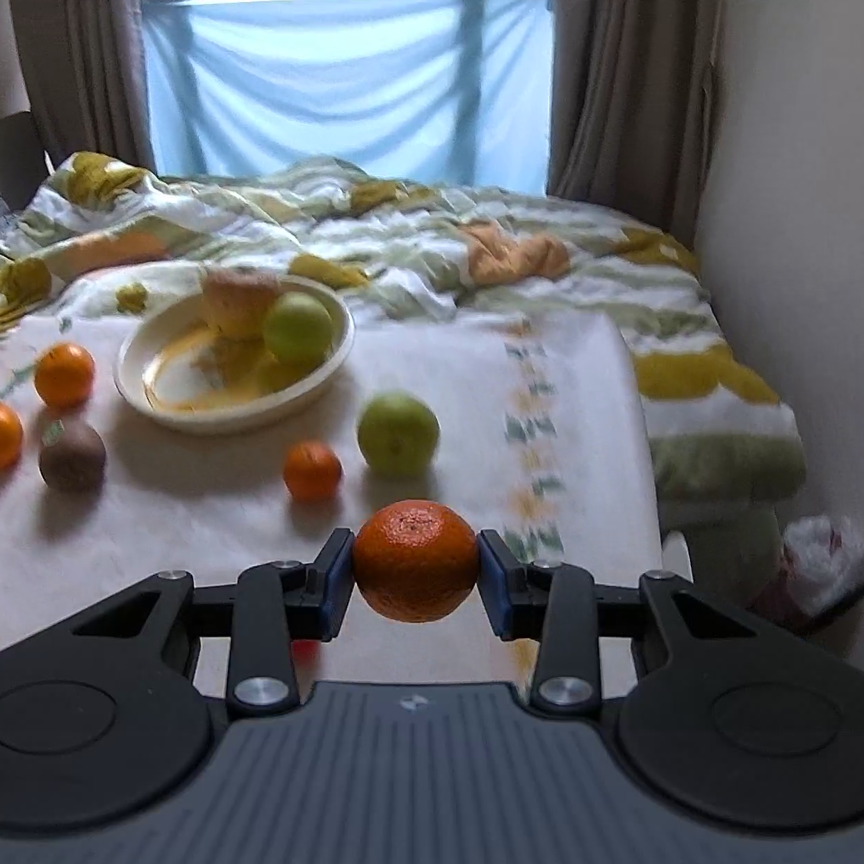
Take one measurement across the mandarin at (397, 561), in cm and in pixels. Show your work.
Real size ≈ 3.1 cm
Edge pixels: (353, 561), (479, 561)
Size in pixels = 479 − 353 = 126 px
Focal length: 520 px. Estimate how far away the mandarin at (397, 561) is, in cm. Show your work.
Depth = focal length × real size / size in pixels = 520 × 3.1 / 126 = 12.8 cm
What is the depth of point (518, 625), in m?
0.096
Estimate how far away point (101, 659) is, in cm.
5.6
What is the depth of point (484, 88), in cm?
130.0
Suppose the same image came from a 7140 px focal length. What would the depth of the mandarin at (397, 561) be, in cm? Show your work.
Depth = focal length × real size / size in pixels = 7140 × 3.1 / 126 = 175.7 cm
